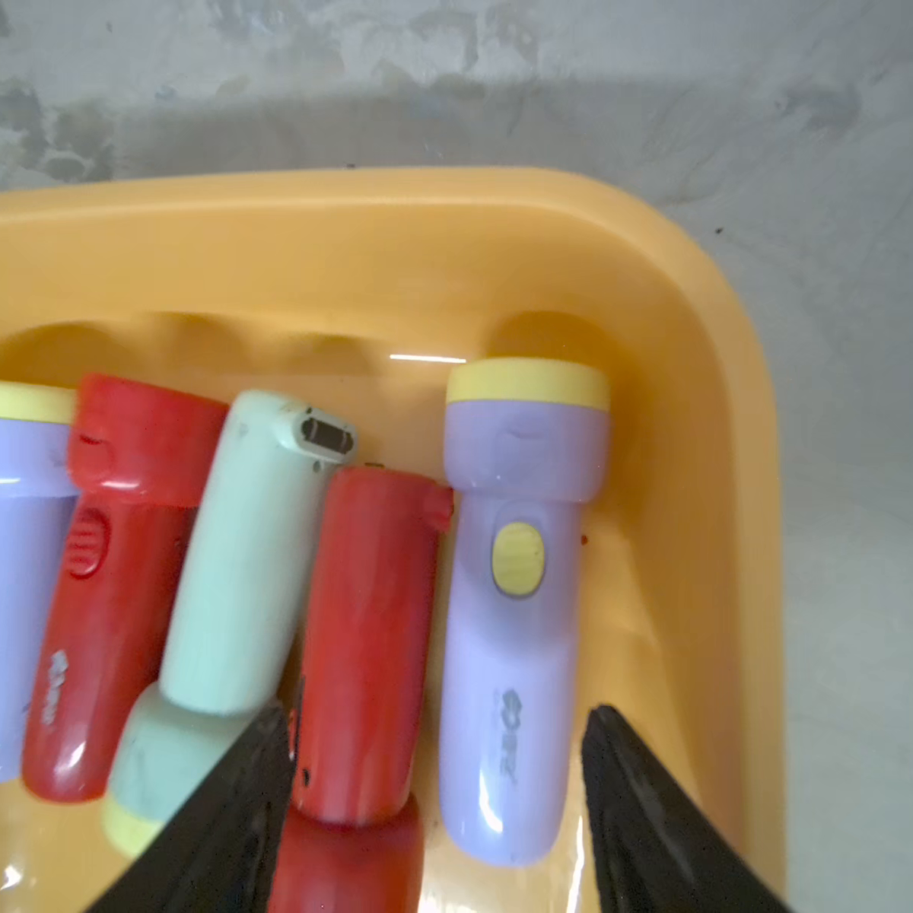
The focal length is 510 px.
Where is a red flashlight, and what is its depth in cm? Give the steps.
Position in the image: (144, 432)
Edges: (52, 800), (156, 387)
Span in the image = sqrt((156 - 52)**2 + (800 - 387)**2) = 426 px
Actual span ~ 11.8 cm
Depth = focal length * actual span / span in the image = 510 * 11.8 / 426 = 14.1 cm
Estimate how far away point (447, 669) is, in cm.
14.3
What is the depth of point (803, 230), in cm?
16.3
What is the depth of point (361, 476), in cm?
14.8
